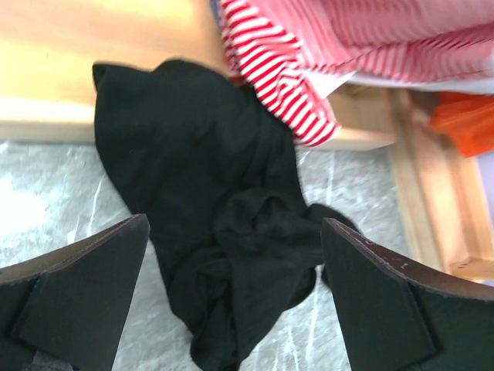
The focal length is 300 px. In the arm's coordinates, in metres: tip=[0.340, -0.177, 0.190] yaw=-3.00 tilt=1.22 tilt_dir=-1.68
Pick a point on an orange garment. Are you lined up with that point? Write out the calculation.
Orange garment: at (464, 116)
Spot straight below the gripper: (140, 243)
Offset right in the picture ≈ 0.297 m
Offset up in the picture ≈ 0.147 m
Picture right, in the arm's axes = (cos(yaw), sin(yaw)) = (cos(-3.00), sin(-3.00)) = (-0.990, -0.141)
Picture up, in the arm's axes = (-sin(yaw), cos(yaw)) = (0.141, -0.990)
Move = offset right · picture right + offset up · picture up = 0.297 · (-0.990, -0.141) + 0.147 · (0.141, -0.990) = (-0.273, -0.187) m
New position = tip + move = (0.340, -0.177) + (-0.273, -0.187) = (0.067, -0.364) m
Distance to move = √((-0.273)² + (-0.187)²) = 0.331 m
Lined up (within 0.02 m)? 0.331 ≥ 0.02, so no
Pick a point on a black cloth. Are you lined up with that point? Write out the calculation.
Black cloth: at (196, 158)
Spot straight below the gripper: (140, 243)
Offset right in the picture ≈ 0.033 m
Offset up in the picture ≈ 0.079 m
Picture right, in the arm's axes = (cos(yaw), sin(yaw)) = (cos(-3.00), sin(-3.00)) = (-0.990, -0.141)
Picture up, in the arm's axes = (-sin(yaw), cos(yaw)) = (0.141, -0.990)
Move = offset right · picture right + offset up · picture up = 0.033 · (-0.990, -0.141) + 0.079 · (0.141, -0.990) = (-0.022, -0.083) m
New position = tip + move = (0.340, -0.177) + (-0.022, -0.083) = (0.318, -0.260) m
Distance to move = √((-0.022)² + (-0.083)²) = 0.086 m
Lined up (within 0.02 m)? 0.086 ≥ 0.02, so no
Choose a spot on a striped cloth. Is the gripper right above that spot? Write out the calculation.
Striped cloth: at (400, 40)
Spot straight below the gripper: (140, 243)
Offset right in the picture ≈ 0.176 m
Offset up in the picture ≈ 0.189 m
Picture right, in the arm's axes = (cos(yaw), sin(yaw)) = (cos(-3.00), sin(-3.00)) = (-0.990, -0.141)
Picture up, in the arm's axes = (-sin(yaw), cos(yaw)) = (0.141, -0.990)
Move = offset right · picture right + offset up · picture up = 0.176 · (-0.990, -0.141) + 0.189 · (0.141, -0.990) = (-0.148, -0.212) m
New position = tip + move = (0.340, -0.177) + (-0.148, -0.212) = (0.192, -0.389) m
Distance to move = √((-0.148)² + (-0.212)²) = 0.259 m
Lined up (within 0.02 m)? 0.259 ≥ 0.02, so no
